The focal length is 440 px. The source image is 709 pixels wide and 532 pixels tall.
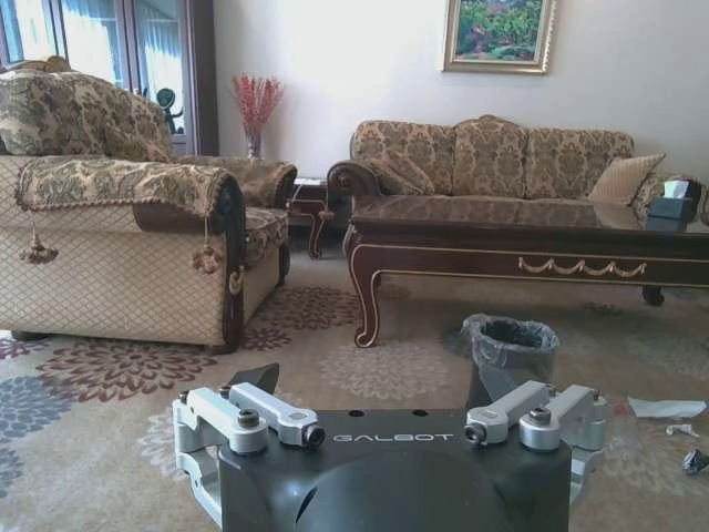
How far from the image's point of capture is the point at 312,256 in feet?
9.791

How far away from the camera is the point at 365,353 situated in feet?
5.400

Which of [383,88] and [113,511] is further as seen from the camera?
[383,88]

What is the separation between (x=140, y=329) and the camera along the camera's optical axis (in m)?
1.524

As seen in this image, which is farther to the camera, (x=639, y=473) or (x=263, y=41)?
(x=263, y=41)

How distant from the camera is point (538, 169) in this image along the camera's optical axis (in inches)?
124.54

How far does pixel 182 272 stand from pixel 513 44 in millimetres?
3039

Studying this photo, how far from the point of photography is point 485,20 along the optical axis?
322.7cm

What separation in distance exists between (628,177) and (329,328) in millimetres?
2270

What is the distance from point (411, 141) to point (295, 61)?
3.685ft

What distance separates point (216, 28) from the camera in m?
3.351

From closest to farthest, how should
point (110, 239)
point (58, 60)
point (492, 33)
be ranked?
point (110, 239) < point (58, 60) < point (492, 33)

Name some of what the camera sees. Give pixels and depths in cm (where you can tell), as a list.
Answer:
- dark scrap [696,460]
- bin [510,349]: 111.7 cm

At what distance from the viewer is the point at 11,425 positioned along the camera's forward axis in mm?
1139

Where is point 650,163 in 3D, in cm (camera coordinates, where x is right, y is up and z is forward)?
(181.8, 66.6, 268.4)

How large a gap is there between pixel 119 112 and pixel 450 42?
2.485 meters

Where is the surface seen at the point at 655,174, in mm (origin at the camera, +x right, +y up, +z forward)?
(1876, 607, 2730)

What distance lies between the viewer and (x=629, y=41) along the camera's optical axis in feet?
10.529
